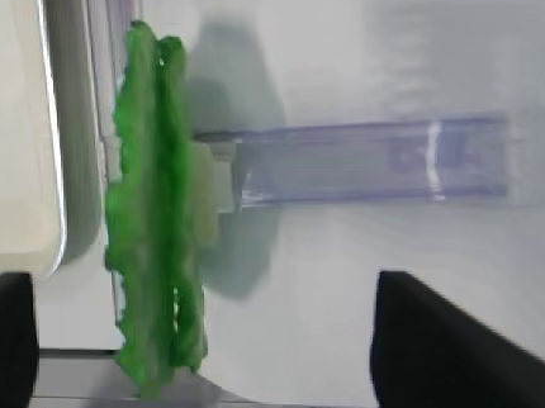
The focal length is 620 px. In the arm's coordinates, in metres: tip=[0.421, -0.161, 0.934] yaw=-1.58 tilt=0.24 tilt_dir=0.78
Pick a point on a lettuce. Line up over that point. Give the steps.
Lettuce: at (156, 228)
Going straight down, the gripper lands at: (261, 169)
Offset right in the picture ≈ -0.021 m
Offset up in the picture ≈ 0.003 m
Picture right, in the arm's axes = (cos(yaw), sin(yaw)) = (cos(-1.58), sin(-1.58)) = (-0.009, -1.000)
Picture up, in the arm's axes = (-sin(yaw), cos(yaw)) = (1.000, -0.009)
Move = offset right * picture right + offset up * picture up = -0.021 * (-0.009, -1.000) + 0.003 * (1.000, -0.009) = (0.003, 0.021) m
Goal = tip + move = (0.421, -0.161) + (0.003, 0.021) = (0.424, -0.140) m
Length of the move = sqrt(0.003^2 + 0.021^2) = 0.021 m
Lined up before the move (within 0.02 m)? 0.021 >= 0.02, so no
